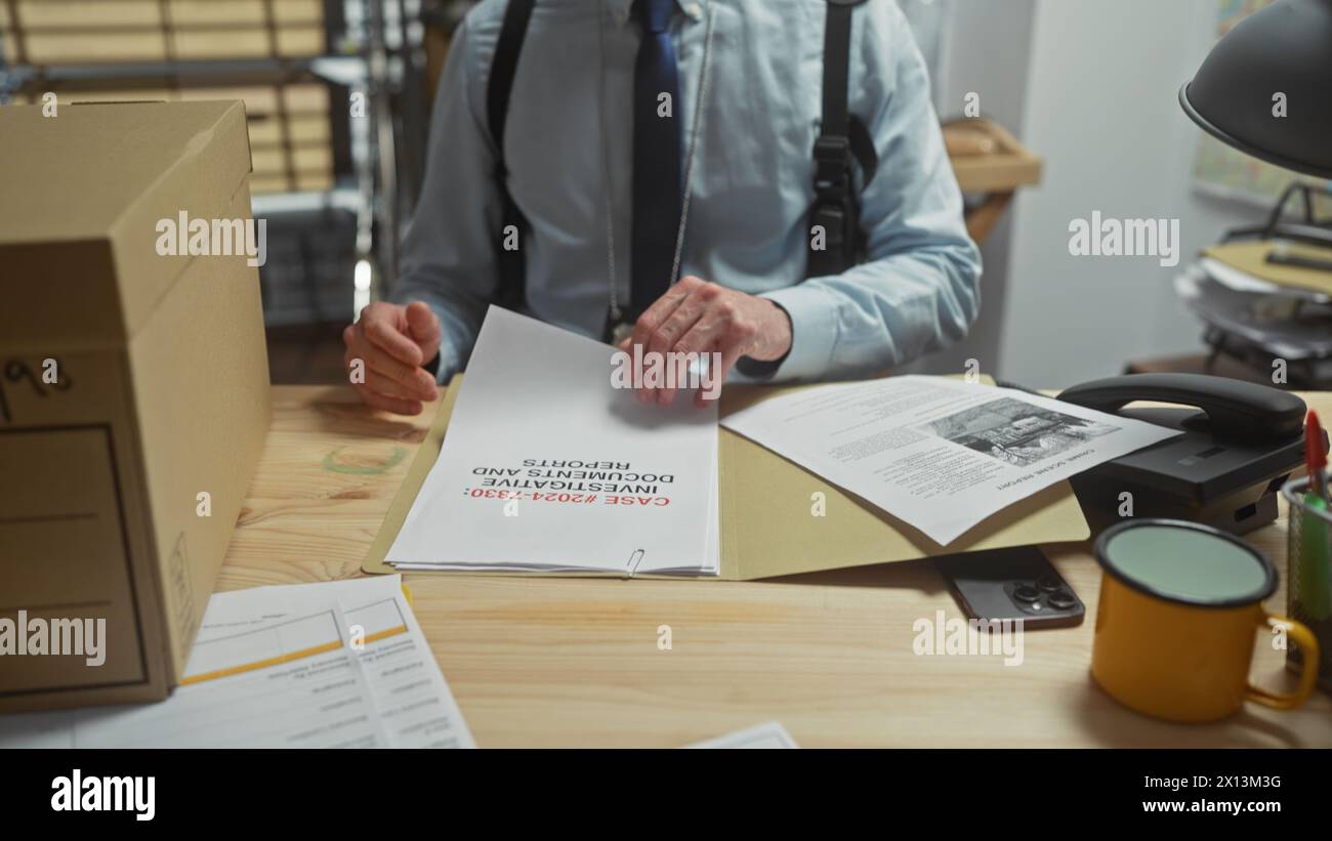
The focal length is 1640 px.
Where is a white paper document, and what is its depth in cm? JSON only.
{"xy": [938, 444], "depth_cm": 98.0}
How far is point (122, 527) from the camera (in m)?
0.77
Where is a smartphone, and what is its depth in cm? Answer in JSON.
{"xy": [1012, 587], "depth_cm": 87.2}
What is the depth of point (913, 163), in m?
1.34
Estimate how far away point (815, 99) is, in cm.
134.3
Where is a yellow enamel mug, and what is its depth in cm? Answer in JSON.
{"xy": [1187, 621], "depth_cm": 75.7}
